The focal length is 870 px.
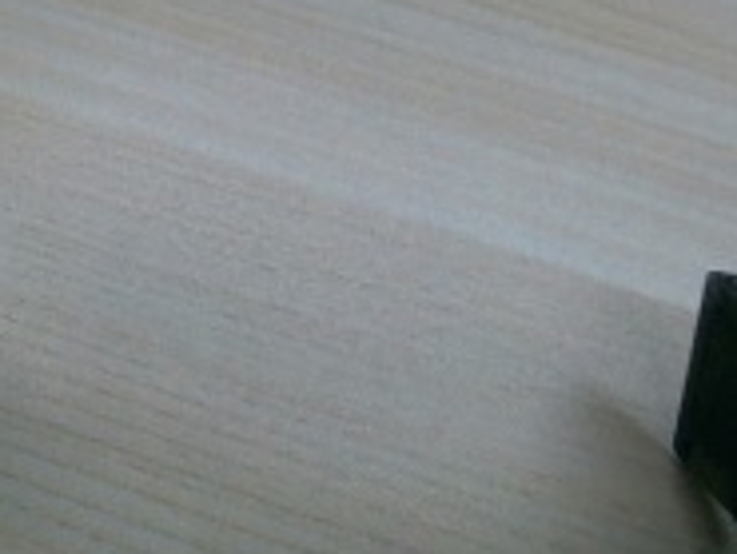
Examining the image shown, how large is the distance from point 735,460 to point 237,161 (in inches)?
2.58

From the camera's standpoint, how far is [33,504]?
91 mm

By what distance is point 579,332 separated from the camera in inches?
4.45

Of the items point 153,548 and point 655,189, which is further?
point 655,189

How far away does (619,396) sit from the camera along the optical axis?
11.0 cm

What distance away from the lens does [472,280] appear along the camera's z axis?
0.114m

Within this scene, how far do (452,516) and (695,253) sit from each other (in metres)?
0.049

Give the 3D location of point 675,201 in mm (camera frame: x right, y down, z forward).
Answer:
(39, -10, 125)

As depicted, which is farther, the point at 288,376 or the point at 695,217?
the point at 695,217

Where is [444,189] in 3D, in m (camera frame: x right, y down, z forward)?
(0.009, -0.012, 0.119)

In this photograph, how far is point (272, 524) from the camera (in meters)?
0.096

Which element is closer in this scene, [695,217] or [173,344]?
[173,344]

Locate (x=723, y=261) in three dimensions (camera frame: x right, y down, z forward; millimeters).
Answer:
(44, -2, 122)

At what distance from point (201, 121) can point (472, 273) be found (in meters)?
0.041

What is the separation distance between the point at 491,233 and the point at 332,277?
0.87 inches

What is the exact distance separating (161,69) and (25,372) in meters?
0.048

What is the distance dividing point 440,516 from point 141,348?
3.9 centimetres

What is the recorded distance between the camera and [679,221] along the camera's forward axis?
0.404ft

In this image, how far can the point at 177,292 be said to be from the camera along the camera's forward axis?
0.105 metres

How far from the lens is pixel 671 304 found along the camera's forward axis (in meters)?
0.117

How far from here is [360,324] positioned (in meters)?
0.108
